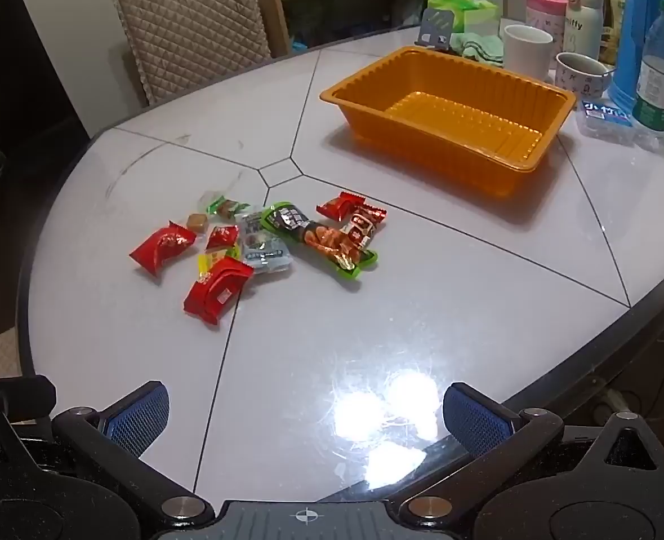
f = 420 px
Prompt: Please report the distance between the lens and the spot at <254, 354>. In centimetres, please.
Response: about 35.7 cm

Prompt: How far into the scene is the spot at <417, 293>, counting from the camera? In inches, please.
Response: about 14.8 in

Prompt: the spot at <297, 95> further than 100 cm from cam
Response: no

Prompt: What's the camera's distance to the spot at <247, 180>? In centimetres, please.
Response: about 51.5 cm

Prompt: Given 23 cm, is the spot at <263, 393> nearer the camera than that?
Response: no

